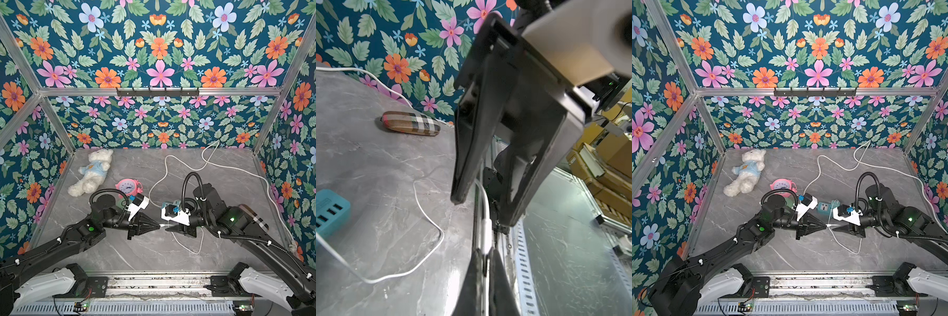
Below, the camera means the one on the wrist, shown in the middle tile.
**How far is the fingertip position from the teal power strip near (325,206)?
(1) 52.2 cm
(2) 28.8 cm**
(2)

